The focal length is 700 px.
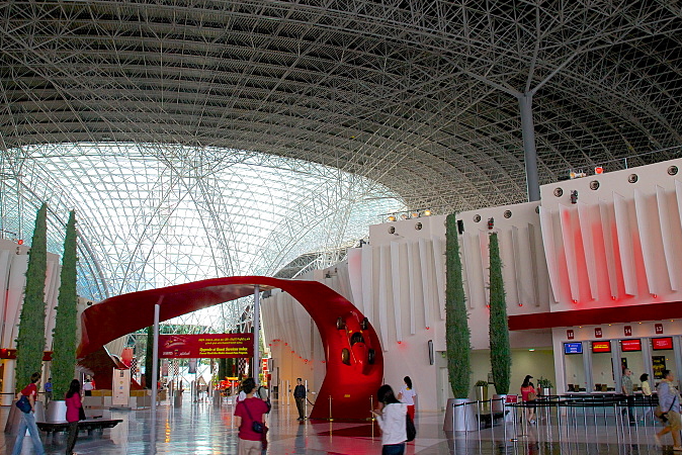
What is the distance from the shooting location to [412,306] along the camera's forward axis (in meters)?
32.3

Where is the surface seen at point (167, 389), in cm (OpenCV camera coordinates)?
(-1412, 1319, 5707)

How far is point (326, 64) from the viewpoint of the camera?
41.2 meters

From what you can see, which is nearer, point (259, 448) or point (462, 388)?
point (259, 448)

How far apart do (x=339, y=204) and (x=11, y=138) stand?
27.8m

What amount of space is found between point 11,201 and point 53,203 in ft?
33.7

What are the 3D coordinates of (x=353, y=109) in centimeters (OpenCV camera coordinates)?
(83, -783, 4646)

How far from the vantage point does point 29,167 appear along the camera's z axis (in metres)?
55.1

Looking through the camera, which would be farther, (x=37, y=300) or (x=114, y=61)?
(x=114, y=61)

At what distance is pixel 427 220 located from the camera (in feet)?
107

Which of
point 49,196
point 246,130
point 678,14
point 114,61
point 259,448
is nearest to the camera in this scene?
point 259,448

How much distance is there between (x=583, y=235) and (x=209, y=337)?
14.9m

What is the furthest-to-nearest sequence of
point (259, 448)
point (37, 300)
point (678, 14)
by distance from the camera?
point (678, 14), point (37, 300), point (259, 448)

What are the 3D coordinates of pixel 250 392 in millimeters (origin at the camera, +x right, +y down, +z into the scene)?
(-1247, 2272, 9685)

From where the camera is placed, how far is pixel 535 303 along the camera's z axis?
29.5 m

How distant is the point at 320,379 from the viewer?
133ft

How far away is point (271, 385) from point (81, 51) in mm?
24916

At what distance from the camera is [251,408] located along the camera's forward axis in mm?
9149

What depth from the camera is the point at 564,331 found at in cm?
2881

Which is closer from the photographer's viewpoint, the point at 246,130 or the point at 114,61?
the point at 114,61

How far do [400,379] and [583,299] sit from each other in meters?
9.30

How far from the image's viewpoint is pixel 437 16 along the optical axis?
111ft

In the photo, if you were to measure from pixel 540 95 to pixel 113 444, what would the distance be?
36.8 meters
